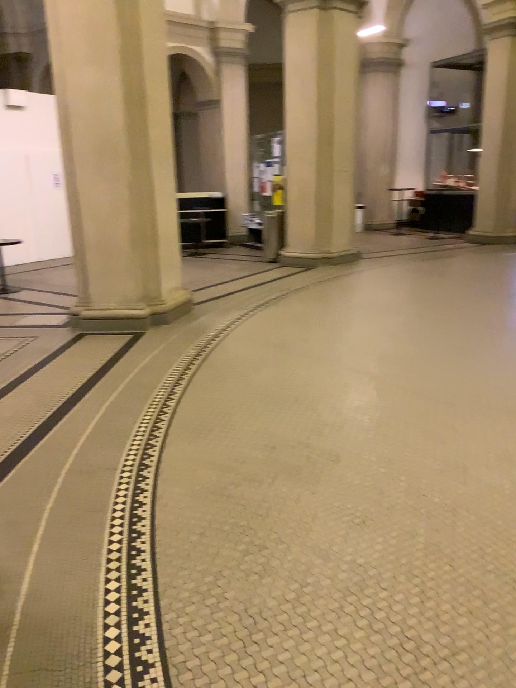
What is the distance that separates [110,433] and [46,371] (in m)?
1.39

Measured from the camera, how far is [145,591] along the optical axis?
2188 mm

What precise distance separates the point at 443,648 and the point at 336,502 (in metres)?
0.93

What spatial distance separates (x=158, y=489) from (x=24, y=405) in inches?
63.5

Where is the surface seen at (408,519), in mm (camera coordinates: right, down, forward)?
(699, 840, 2629)

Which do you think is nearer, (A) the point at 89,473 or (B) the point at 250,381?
(A) the point at 89,473

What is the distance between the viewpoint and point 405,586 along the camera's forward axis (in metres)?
2.20

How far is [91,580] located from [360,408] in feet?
7.10

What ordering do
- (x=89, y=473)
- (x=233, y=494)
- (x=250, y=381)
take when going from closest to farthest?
(x=233, y=494) → (x=89, y=473) → (x=250, y=381)

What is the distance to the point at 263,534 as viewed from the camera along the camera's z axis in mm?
2527

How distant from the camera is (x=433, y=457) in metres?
3.19

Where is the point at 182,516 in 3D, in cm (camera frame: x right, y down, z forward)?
(-35, 84, 268)

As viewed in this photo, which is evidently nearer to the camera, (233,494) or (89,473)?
(233,494)

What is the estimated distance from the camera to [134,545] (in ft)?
8.03

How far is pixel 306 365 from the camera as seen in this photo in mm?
4754

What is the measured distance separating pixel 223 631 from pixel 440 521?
1153mm

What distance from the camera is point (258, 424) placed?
12.0 feet

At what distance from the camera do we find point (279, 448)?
3338 mm

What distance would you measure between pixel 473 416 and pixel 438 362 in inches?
42.9

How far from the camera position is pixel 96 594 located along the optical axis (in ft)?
7.15

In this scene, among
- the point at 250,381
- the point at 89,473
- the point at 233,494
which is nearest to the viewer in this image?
the point at 233,494

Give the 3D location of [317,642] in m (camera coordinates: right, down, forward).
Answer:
(0.20, 1.04, 1.94)
